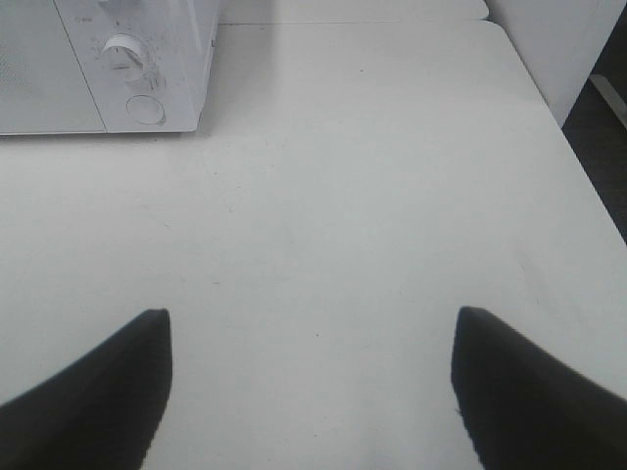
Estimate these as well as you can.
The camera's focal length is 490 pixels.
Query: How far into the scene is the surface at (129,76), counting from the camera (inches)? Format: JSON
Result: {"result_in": 17.3}
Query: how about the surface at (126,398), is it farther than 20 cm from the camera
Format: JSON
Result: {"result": false}
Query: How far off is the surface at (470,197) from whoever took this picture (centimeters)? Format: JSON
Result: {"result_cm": 48.4}
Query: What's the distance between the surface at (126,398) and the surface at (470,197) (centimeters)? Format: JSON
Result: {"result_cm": 43.8}
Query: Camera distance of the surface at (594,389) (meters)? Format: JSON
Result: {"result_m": 0.082}
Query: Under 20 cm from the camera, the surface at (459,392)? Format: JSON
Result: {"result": true}
